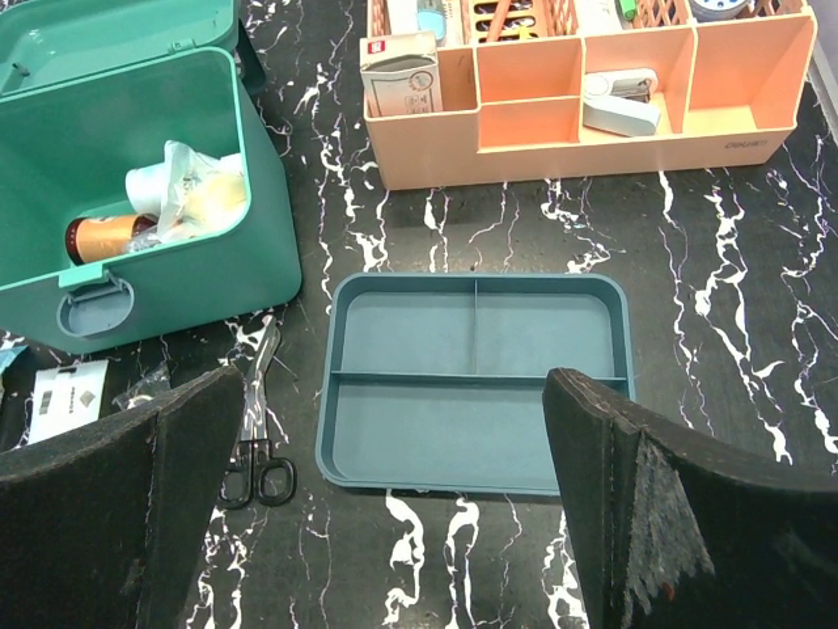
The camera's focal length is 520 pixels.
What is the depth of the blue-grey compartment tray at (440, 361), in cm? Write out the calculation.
True size ≈ 15.6 cm
Edges: (473, 490), (478, 274)
Size in pixels = √((478 - 473)² + (490 - 274)²) = 216 px
Distance from the camera = focal length × true size / size in pixels = 520 × 15.6 / 216 = 37.6 cm
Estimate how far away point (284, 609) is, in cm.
34.4
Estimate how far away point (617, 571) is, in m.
0.098
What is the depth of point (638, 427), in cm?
9.6
